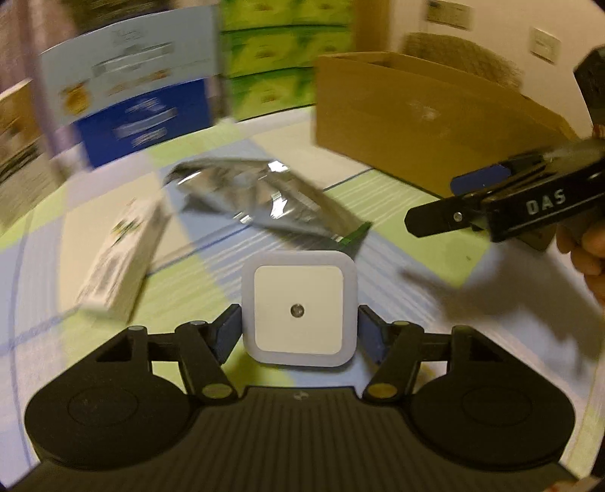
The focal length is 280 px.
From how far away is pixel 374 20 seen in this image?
0.711 meters

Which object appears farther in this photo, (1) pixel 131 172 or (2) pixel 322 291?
(1) pixel 131 172

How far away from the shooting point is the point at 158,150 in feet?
1.231

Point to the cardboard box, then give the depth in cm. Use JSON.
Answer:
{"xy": [416, 121], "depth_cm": 25.7}

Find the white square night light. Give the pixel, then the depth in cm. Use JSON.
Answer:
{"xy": [300, 311], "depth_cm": 13.6}

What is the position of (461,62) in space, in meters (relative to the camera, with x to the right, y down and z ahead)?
(0.486, -0.538, 0.616)

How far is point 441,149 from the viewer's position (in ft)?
0.840

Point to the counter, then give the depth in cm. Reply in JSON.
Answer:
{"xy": [397, 261], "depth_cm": 22.5}

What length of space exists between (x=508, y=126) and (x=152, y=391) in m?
0.301

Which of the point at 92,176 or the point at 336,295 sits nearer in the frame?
the point at 336,295

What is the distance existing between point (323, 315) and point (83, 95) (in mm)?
417

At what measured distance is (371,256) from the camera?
230 millimetres

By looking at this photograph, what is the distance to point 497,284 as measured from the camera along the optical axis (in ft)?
0.665

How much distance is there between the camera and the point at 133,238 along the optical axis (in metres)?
0.204

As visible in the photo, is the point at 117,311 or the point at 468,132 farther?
the point at 468,132

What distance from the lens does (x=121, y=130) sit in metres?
0.337

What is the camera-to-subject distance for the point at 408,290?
20.3 cm

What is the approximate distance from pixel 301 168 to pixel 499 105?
233 millimetres

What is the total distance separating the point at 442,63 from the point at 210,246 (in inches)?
34.58

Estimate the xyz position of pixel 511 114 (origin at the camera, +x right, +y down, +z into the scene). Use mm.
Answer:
(192, -115, 182)
